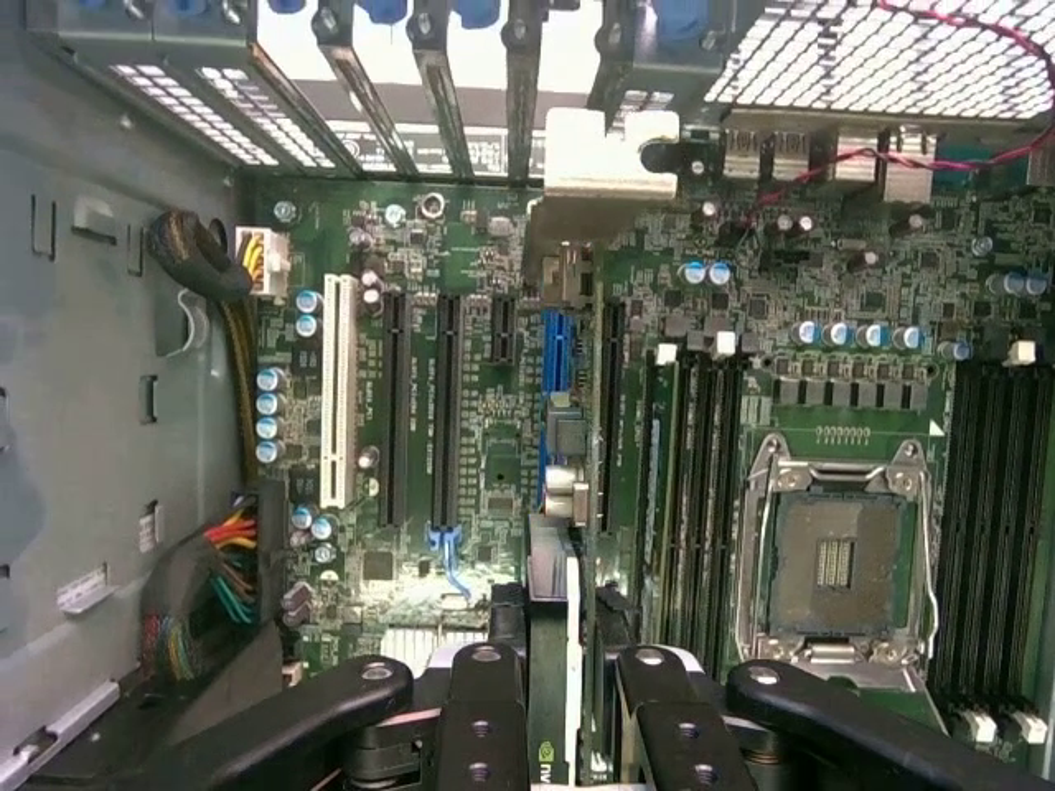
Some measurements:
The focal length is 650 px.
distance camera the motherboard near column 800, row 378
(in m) That's 0.255 m.
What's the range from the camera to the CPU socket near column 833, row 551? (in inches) Somewhere near 10.2 in.
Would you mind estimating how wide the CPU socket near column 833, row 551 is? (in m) I'd say 0.079 m.
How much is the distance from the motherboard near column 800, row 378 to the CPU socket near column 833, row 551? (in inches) About 2.8 in, straight-line.
